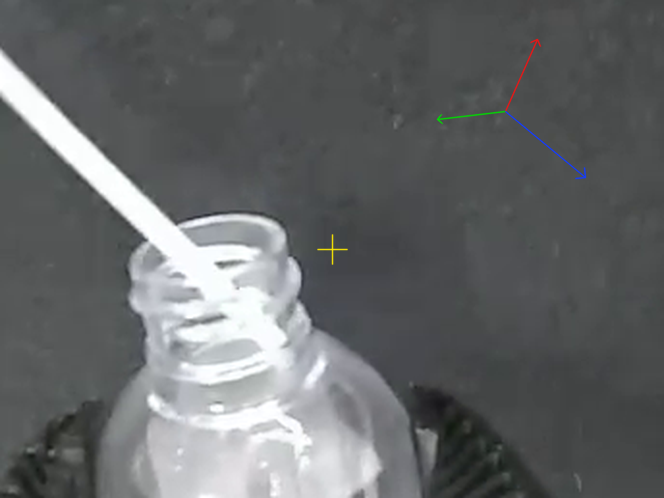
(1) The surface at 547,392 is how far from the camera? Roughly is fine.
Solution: 15 cm
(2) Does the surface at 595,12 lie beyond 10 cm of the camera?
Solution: Yep
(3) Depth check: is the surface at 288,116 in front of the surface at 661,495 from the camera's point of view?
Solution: Yep
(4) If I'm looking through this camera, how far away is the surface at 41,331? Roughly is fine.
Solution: 14 cm
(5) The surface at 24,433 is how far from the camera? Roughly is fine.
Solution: 14 cm
